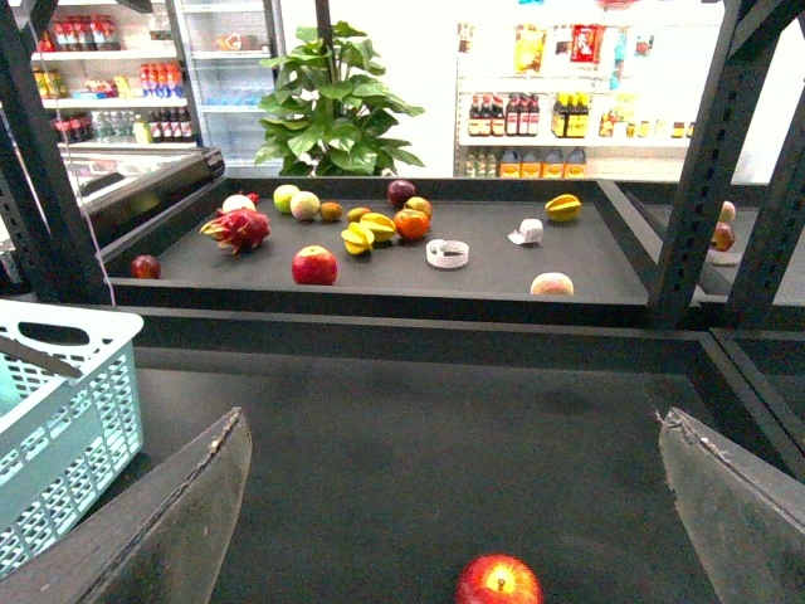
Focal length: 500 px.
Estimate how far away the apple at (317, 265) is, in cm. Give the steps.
True size ≈ 9.0 cm
Opposite edges: (292, 265), (336, 265)
Size in pixels = 336 - 292 = 44 px
Distance = focal length × true size / size in pixels = 500 × 9.0 / 44 = 102.3 cm
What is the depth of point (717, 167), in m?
0.671
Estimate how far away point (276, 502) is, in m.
0.605
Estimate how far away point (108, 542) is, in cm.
6.6
